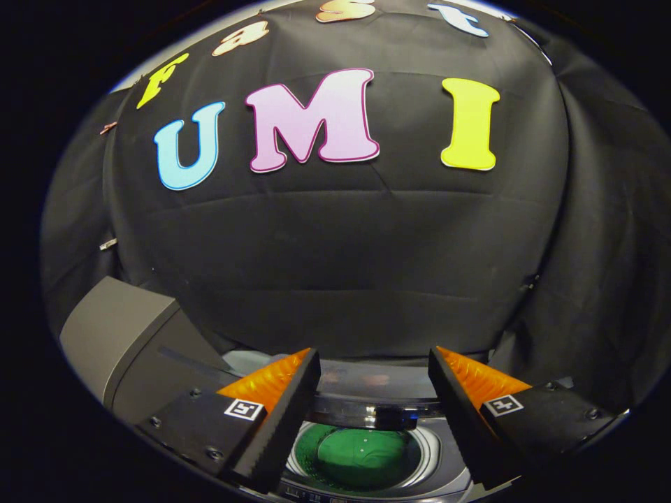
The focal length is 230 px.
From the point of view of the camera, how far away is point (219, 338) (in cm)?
103.7

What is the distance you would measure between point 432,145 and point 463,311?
664mm

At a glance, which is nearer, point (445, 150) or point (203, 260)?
point (445, 150)

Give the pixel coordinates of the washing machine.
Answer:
(132,348)

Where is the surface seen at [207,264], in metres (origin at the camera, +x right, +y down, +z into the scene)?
(-0.513, 0.051, 0.809)

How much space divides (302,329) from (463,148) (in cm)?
90.9

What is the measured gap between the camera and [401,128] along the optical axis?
49.0cm

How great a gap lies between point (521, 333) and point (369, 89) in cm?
111.4

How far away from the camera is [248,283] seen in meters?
0.813

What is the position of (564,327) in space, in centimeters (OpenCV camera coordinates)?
(72.5, 28.4, 41.5)

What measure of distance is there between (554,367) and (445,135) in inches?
36.58

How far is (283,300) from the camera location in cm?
81.2

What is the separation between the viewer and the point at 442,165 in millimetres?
516

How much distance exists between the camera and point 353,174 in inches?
22.60

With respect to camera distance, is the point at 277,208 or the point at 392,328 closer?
the point at 277,208

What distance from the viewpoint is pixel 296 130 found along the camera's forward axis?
0.539 metres

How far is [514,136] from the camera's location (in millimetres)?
419
